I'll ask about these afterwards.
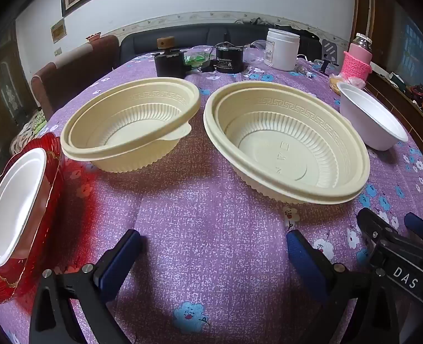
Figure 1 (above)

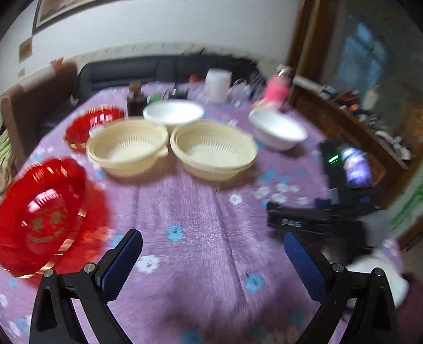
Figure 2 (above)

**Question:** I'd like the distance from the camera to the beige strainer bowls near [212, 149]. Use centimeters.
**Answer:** 34 cm.

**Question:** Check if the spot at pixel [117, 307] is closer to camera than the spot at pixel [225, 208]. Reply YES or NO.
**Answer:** YES.

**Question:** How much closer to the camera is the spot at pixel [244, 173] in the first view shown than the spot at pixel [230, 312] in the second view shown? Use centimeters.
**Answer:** 4 cm.

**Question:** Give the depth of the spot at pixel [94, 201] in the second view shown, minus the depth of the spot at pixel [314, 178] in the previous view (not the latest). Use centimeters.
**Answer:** 7 cm.

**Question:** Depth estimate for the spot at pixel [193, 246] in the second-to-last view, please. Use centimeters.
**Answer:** 11 cm.

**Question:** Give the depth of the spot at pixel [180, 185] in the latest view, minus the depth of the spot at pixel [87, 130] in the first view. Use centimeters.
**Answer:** 11 cm.

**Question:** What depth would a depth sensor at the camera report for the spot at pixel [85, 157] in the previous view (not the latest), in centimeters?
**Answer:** 10 cm.

